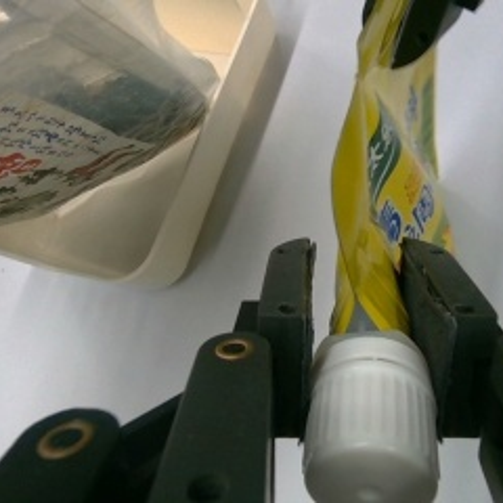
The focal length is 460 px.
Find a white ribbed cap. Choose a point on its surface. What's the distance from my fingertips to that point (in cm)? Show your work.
Where the fingertips would meet: at (347, 281), depth: about 11.4 cm
White ribbed cap: at (372, 439), depth: about 7.0 cm
Forward = object depth - fingertip depth = 7.0 - 11.4 = -4.4 cm
Right of the fingertips: about 0.0 cm
Down from the fingertips: about 2.1 cm
Distance = sqrt(forward^2 + right^2 + down^2) = sqrt((-4.4)^2 + 0.0^2 + 2.1^2) = 4.9 cm
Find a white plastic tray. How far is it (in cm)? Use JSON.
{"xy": [118, 235], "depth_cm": 31.6}
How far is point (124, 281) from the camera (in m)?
0.246
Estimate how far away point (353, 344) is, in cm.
8.5
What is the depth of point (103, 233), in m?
0.319
